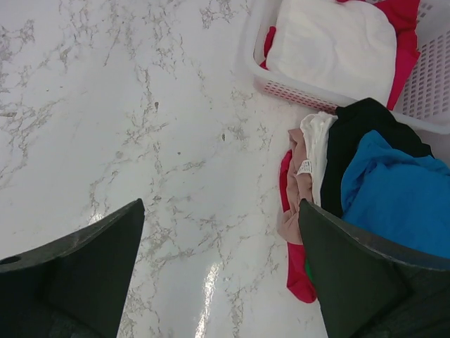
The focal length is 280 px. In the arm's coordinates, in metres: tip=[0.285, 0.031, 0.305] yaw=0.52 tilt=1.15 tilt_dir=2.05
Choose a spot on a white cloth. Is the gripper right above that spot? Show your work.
White cloth: at (336, 47)
Going straight down, the gripper lands at: (203, 235)
Error right in the image: about 0.223 m
Error up in the image: about 0.313 m
Image right, in the arm's axes = (cos(yaw), sin(yaw)) = (cos(0.52), sin(0.52)) = (0.868, 0.497)
Image up, in the arm's axes = (-sin(yaw), cos(yaw)) = (-0.497, 0.868)
Move = error right * image right + error up * image up = 0.223 * (0.868, 0.497) + 0.313 * (-0.497, 0.868) = (0.038, 0.383) m
Target = tip + move = (0.285, 0.031) + (0.038, 0.383) = (0.323, 0.414) m
Distance to move = sqrt(0.038^2 + 0.383^2) = 0.385 m
Lined up (within 0.02 m)? 0.385 >= 0.02, so no
